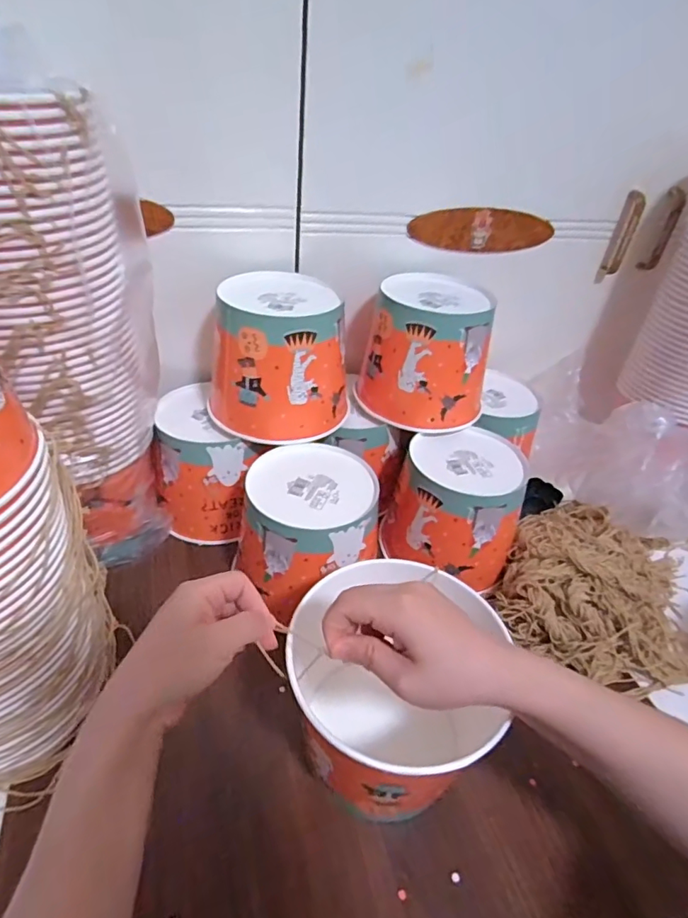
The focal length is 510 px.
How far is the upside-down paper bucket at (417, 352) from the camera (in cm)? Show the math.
Endpoints: (425, 272), (425, 432)
True size: about 18.9 cm
Size in the image = 432 - 272 = 160 px
Distance from the camera = focal length * true size / size in the image = 510 * 18.9 / 160 = 60.2 cm
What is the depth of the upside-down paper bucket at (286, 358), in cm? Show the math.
Endpoints: (277, 271), (277, 445)
True size: about 19.2 cm
Size in the image = 445 - 271 = 174 px
Distance from the camera = focal length * true size / size in the image = 510 * 19.2 / 174 = 56.3 cm
